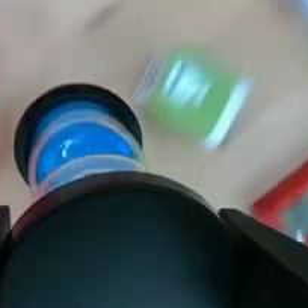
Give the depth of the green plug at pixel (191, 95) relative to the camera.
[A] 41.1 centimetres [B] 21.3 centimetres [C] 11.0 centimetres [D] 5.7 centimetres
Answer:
B
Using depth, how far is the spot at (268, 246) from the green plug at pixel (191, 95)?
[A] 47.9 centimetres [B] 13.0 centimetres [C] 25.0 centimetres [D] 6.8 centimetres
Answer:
B
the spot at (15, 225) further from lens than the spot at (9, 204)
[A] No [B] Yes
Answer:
A
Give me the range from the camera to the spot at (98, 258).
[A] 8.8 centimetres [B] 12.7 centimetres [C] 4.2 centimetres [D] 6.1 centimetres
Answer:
A
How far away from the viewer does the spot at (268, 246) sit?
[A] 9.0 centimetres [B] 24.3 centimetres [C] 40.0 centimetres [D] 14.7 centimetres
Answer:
A
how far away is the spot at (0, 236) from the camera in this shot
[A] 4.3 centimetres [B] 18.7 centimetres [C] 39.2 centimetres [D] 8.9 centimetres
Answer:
D
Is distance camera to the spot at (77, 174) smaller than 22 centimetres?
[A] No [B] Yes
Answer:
B
